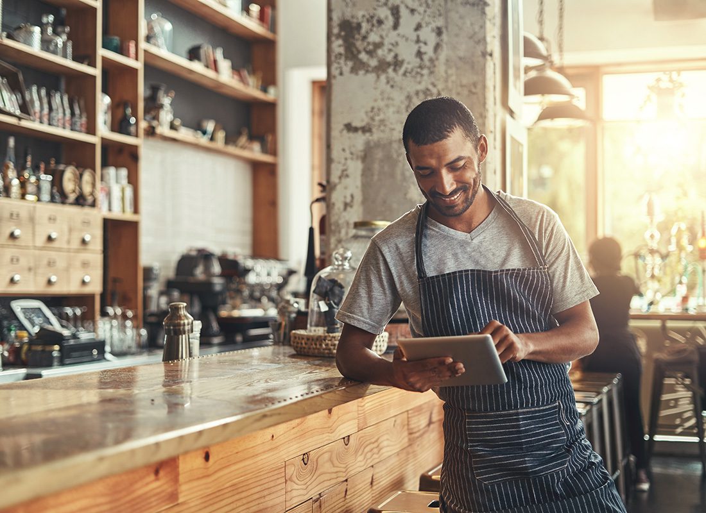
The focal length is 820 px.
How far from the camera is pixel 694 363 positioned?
17.6ft

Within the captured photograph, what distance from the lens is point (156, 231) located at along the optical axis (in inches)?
242

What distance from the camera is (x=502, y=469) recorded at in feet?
5.37

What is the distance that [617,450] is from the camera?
14.2 ft

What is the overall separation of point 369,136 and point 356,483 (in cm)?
154

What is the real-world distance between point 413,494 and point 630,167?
5645 mm

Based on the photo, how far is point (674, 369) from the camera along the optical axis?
5.42 meters

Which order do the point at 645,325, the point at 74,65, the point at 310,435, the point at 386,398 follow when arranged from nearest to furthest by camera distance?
the point at 310,435 < the point at 386,398 < the point at 74,65 < the point at 645,325

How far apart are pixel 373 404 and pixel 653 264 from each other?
4700 mm

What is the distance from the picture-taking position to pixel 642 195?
7.12 meters

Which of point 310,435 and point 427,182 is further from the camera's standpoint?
point 310,435

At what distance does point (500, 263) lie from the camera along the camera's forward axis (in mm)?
1719

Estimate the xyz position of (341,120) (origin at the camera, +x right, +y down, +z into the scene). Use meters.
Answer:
(-0.05, -0.56, 3.39)

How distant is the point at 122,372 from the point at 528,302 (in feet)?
3.36

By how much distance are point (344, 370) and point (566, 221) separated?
580cm

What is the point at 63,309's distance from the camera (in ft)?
15.8

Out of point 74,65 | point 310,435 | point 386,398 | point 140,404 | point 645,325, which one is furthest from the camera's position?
point 645,325

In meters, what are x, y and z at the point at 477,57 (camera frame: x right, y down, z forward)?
(0.48, -0.77, 3.18)

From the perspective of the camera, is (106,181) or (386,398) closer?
(386,398)

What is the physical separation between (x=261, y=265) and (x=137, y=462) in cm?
526

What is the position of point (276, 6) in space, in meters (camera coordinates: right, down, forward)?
(-0.68, -2.25, 7.41)

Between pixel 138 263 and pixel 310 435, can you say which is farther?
pixel 138 263

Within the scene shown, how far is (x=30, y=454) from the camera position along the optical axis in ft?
3.60
